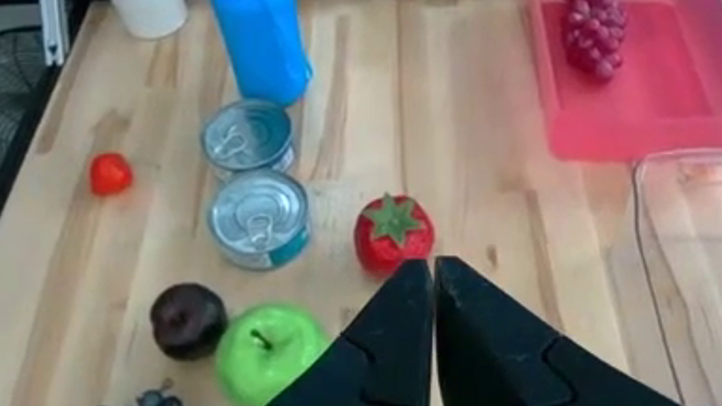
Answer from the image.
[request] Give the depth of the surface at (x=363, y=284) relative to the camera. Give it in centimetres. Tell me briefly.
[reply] Roughly 51.1 centimeters from the viewpoint.
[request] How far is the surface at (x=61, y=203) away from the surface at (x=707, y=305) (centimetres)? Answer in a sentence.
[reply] I get 57.0 centimeters.
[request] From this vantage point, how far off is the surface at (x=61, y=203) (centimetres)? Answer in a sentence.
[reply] The depth is 57.7 centimeters.
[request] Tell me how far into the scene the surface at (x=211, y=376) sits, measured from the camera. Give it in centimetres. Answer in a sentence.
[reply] I'd estimate 47.4 centimeters.
